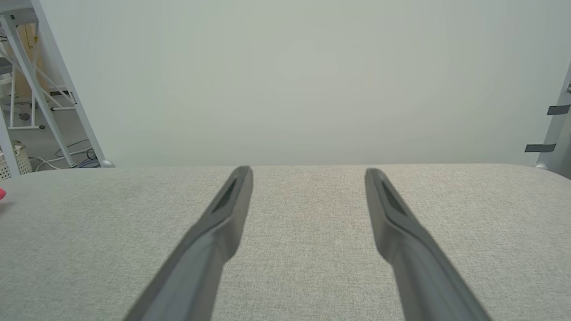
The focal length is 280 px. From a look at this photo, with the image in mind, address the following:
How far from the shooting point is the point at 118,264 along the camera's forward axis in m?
0.316

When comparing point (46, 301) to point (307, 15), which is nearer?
point (46, 301)

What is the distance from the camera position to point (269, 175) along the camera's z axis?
0.467 m

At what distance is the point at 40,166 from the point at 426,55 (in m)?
1.831

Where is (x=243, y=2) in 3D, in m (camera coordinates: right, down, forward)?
(-0.087, -0.327, 0.573)

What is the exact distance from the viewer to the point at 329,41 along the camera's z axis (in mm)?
582

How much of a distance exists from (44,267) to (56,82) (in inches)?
122.80

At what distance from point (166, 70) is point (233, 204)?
69.1 centimetres

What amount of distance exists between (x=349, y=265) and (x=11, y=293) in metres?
0.354

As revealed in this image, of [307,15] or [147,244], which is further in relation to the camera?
[307,15]

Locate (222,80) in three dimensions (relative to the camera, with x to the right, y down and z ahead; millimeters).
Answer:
(-150, -190, 670)

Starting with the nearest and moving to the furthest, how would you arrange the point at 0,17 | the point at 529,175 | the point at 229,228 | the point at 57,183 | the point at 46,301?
the point at 229,228 < the point at 46,301 < the point at 529,175 < the point at 57,183 < the point at 0,17

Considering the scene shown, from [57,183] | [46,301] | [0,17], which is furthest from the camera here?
[0,17]

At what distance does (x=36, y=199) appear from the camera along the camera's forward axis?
46.6 centimetres

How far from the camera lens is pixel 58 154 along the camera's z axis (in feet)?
5.225

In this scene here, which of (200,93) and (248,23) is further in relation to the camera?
(200,93)

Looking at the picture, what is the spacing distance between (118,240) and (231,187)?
0.322 metres

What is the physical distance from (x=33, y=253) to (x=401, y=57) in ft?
2.216

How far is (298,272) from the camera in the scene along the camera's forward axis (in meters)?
0.284

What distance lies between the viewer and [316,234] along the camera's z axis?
32.7cm

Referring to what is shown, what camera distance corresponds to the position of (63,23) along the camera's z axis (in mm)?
670

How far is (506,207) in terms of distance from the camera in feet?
1.131

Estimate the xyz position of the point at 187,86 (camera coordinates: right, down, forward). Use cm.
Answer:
(-23.9, -18.2, 69.5)
